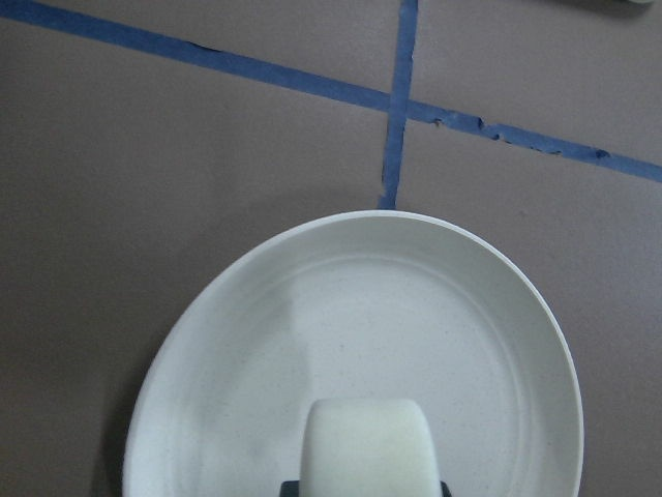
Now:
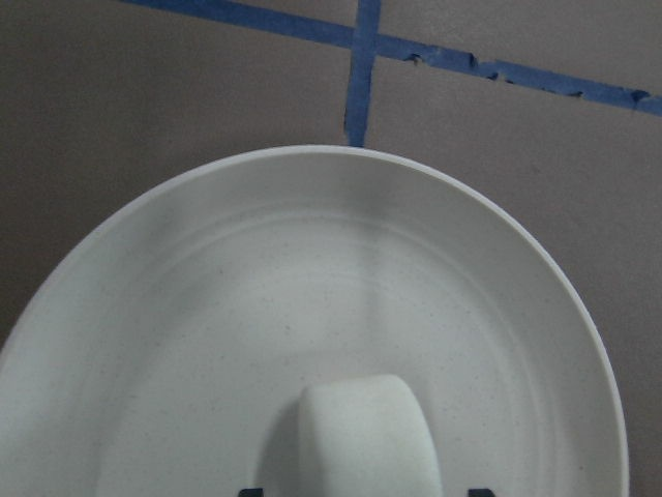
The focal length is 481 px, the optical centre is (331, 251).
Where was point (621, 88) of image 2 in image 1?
[588, 147]
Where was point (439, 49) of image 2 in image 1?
[455, 113]
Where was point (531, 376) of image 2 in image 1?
[516, 377]
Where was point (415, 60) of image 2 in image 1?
[437, 123]
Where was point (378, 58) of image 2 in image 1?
[408, 121]
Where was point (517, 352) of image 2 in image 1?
[507, 359]
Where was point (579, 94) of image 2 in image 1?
[558, 153]
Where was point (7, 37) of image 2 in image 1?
[103, 97]
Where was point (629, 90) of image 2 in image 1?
[594, 149]
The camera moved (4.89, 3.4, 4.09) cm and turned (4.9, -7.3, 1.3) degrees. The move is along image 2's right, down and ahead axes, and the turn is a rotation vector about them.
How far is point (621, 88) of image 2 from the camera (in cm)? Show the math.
In image 1: (588, 147)
Lens distortion: small
Without the rotation = (588, 147) rotated by (-4.9, 7.3, -1.3) degrees = (666, 176)
Shift in y = 176 - 88 = 88 px
Pixels from centre = 176 - 251 = -75 px
Depth = (focal length * move down - pixels from centre * move ahead) / shift = (481 * 3.4 - (-75) * 4.09) / 88 = (1635.4 - (-306.75)) / 88 = 1942.15 / 88 = 22.1 cm
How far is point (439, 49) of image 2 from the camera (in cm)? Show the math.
In image 1: (455, 113)
Lens distortion: small
Without the rotation = (455, 113) rotated by (-4.9, 7.3, -1.3) degrees = (517, 148)
Shift in y = 148 - 49 = 99 px
Pixels from centre = 148 - 251 = -103 px
Depth = (focal length * move down - pixels from centre * move ahead) / shift = (481 * 3.4 - (-103) * 4.09) / 99 = (1635.4 - (-421.27)) / 99 = 2056.67 / 99 = 20.8 cm
